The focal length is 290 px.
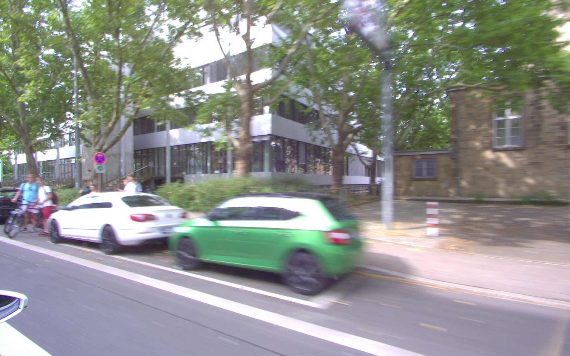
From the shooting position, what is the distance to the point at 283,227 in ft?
14.6

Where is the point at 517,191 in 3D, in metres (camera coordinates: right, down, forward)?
(14.39, 0.49, 18.08)

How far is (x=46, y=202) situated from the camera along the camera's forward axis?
9409mm

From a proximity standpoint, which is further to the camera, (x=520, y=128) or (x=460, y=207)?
(x=520, y=128)

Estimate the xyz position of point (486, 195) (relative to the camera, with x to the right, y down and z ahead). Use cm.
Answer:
(1307, 76, 1892)

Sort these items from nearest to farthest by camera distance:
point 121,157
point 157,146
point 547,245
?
1. point 547,245
2. point 121,157
3. point 157,146

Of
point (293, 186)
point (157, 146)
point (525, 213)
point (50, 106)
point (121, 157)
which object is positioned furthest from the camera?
point (157, 146)

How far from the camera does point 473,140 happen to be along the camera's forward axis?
63.3ft

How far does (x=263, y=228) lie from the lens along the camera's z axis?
4619mm

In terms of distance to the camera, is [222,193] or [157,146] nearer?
[222,193]

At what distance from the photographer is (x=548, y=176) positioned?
1728cm

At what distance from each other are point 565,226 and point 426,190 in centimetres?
1178

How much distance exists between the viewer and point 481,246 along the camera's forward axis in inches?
271

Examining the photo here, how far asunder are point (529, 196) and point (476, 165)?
10.9 ft

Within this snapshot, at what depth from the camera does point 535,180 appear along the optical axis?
57.7 ft

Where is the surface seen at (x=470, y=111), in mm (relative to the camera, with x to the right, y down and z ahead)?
(12345, -4591, 19375)

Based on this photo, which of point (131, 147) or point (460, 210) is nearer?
point (460, 210)

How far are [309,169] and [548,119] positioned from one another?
19216mm

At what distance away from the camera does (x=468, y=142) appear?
63.8 feet

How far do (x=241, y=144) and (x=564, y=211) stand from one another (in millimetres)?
14789

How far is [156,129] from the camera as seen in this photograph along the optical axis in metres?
37.3

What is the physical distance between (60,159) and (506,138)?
159ft

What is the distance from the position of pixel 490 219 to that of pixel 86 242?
13.6 meters
